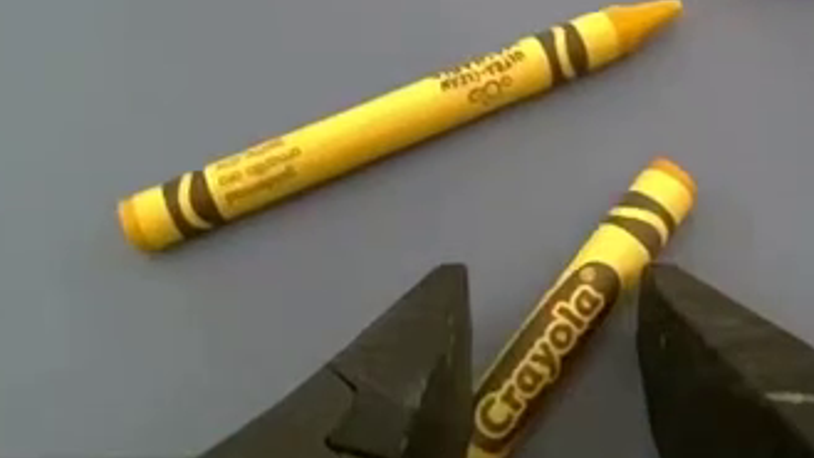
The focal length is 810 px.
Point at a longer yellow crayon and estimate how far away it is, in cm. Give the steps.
Pixel: (394, 122)
Endpoints: (122, 232), (681, 9)
Apparent size = √((681 − 122)² + (232 − 9)²) = 602 px
True size ≈ 9.3 cm
Distance = focal length × true size ÷ apparent size = 810 × 9.3 ÷ 602 = 12.5 cm
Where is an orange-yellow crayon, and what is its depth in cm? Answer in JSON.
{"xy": [560, 337], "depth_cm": 10.6}
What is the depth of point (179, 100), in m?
0.13
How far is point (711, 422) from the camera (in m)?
0.08
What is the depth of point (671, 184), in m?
0.12
